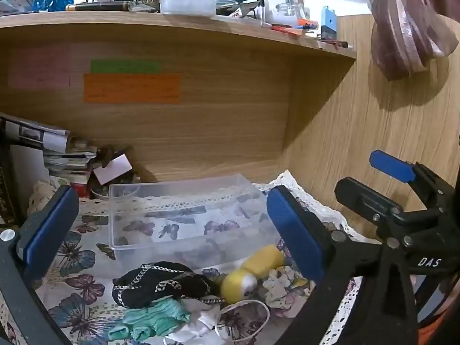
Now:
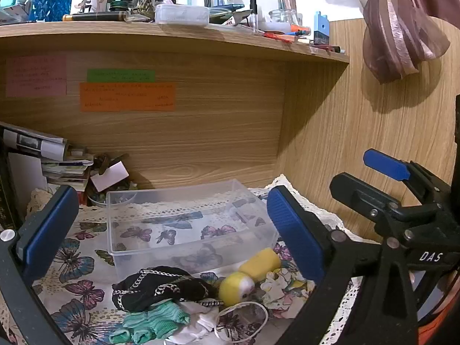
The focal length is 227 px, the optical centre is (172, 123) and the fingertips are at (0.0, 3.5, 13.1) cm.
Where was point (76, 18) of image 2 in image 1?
[79, 8]
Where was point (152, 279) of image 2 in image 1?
[153, 274]
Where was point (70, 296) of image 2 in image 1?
[71, 291]
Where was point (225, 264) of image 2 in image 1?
[228, 260]
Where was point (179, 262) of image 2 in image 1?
[181, 258]
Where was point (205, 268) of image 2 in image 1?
[208, 264]
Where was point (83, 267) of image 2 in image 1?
[84, 260]
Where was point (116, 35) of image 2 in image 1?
[120, 25]
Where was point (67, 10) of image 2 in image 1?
[70, 0]
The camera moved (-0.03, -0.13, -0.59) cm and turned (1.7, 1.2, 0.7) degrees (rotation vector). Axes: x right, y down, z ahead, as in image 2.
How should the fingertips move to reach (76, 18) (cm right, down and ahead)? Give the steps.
Match in image 1: (79, 8)
Lens distortion: too large to triangulate
Depth ≈ 22.8 cm
Right of the camera ≈ -11.3 cm
Down from the camera ≈ -12.3 cm
From the fingertips = (right, down, depth) - fingertips = (-11.3, -12.3, 22.8) - (0.0, 3.5, 13.1) = (-11.3, -15.8, 9.7) cm
Between the fingers? no
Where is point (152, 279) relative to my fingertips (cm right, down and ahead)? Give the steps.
Match in image 1: (153, 274)
Lens distortion: too large to triangulate
Depth ≈ 21.2 cm
Right of the camera ≈ -2.3 cm
Down from the camera ≈ 17.5 cm
From the fingertips = (right, down, depth) - fingertips = (-2.3, 17.5, 21.2) - (0.0, 3.5, 13.1) = (-2.3, 14.0, 8.1) cm
Between the fingers? no
